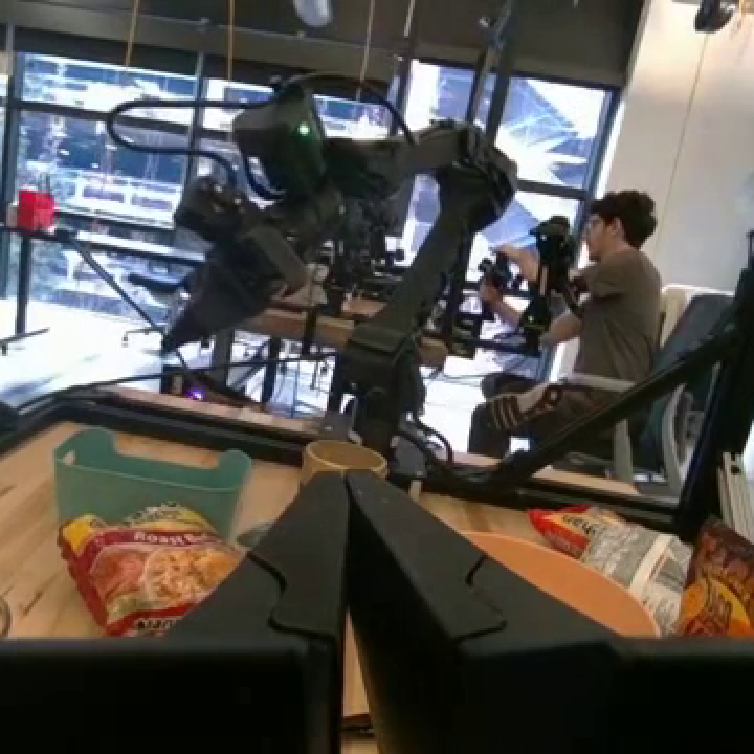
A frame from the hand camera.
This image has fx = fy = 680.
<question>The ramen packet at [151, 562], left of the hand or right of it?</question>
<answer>Left</answer>
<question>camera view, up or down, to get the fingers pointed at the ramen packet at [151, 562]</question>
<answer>Down</answer>
